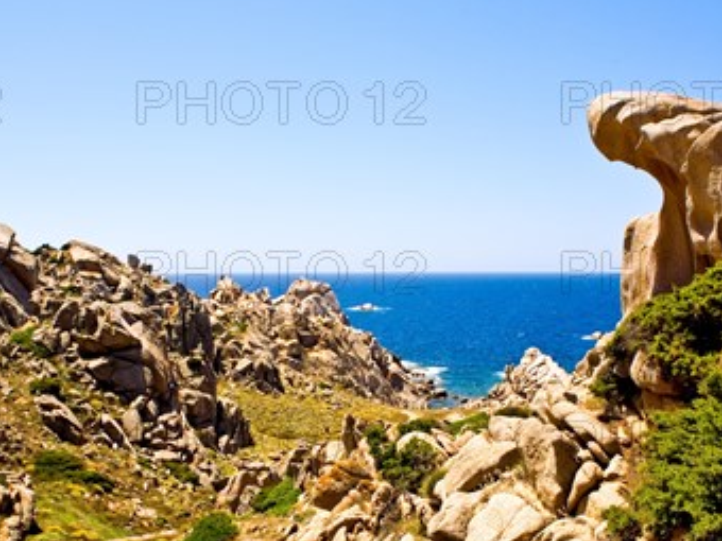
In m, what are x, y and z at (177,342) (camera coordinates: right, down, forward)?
(-14.00, 5.53, 63.05)

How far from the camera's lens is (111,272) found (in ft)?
234

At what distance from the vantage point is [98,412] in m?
47.4

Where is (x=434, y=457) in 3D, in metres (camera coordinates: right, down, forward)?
(2.48, 6.34, 27.95)

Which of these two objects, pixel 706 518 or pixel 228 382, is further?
pixel 228 382

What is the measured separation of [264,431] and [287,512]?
29.7 metres

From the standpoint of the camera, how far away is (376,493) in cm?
2542

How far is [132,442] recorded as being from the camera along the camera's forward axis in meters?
47.4

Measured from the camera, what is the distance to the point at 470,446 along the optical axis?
24535 millimetres

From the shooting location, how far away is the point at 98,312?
5459 centimetres

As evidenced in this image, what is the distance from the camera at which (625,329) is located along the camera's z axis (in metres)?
21.1

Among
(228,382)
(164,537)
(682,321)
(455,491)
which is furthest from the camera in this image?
(228,382)

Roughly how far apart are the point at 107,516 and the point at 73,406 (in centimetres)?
1143

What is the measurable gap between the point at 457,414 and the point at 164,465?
1868 cm

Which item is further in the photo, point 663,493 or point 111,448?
point 111,448

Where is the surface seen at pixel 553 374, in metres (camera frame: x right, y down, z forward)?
(16.42, 8.96, 71.33)

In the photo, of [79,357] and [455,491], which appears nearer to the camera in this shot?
[455,491]

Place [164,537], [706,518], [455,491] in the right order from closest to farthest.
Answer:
[706,518] < [455,491] < [164,537]

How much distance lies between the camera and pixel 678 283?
2410 centimetres

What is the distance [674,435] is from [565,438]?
175 inches

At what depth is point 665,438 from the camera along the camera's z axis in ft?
48.8

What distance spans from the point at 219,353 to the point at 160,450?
27.9 meters

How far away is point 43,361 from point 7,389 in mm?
4117
